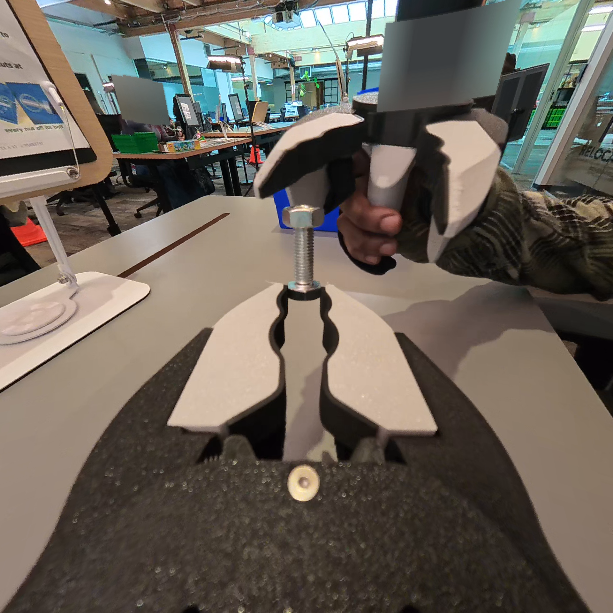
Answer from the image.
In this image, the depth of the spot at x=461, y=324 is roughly 295mm.
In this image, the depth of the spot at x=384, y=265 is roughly 231mm.
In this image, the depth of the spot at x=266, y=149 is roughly 3980mm.
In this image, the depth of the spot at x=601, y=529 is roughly 150mm.
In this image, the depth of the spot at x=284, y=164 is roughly 117mm.
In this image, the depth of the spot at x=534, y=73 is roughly 1224mm.
